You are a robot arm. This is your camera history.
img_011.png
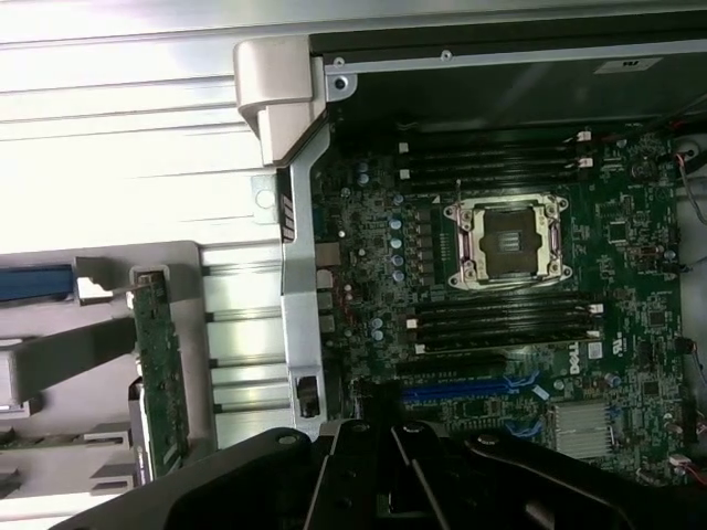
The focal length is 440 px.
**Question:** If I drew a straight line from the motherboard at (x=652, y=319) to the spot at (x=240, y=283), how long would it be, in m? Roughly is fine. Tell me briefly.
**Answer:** Estimated: 0.34 m.

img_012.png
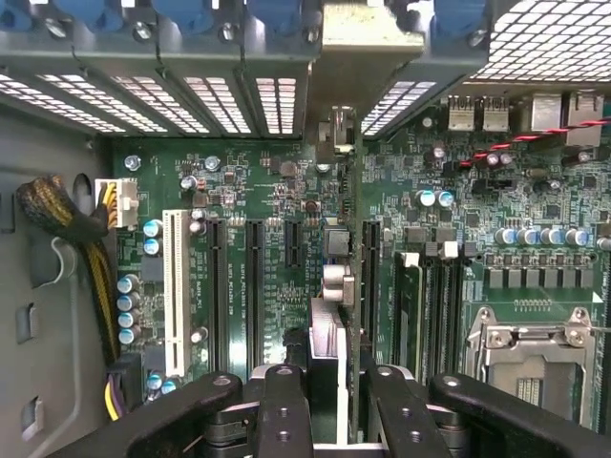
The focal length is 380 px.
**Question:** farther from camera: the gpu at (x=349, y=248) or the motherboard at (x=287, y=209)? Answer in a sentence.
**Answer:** I'd go with the motherboard.

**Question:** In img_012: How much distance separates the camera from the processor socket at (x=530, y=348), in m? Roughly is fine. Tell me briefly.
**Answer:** Maybe 0.21 m.

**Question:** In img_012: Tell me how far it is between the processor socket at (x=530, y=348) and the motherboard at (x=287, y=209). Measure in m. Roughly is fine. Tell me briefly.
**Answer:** Close to 0.15 m.

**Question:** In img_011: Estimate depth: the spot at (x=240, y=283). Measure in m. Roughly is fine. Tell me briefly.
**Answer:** Looks like 0.37 m.

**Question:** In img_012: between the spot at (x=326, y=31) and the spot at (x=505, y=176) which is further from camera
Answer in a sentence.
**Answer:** My answer is the spot at (x=505, y=176).

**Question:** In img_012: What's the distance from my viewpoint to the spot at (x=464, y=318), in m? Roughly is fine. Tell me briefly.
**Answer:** Roughly 0.21 m from the viewpoint.

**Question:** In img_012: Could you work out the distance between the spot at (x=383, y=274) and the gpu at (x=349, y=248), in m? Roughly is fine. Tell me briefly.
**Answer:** Best guess: 0.08 m.

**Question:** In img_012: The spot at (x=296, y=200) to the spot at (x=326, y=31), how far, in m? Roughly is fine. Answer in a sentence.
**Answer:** It comes to 0.12 m.

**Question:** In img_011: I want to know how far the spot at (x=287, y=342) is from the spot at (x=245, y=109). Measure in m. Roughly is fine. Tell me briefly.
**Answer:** Roughly 0.11 m in a straight line.

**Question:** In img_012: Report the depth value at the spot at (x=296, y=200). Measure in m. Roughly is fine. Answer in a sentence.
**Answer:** The camera is 0.20 m from the spot at (x=296, y=200).

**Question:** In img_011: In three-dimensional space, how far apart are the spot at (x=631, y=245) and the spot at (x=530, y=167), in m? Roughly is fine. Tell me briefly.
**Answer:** Best guess: 0.11 m.

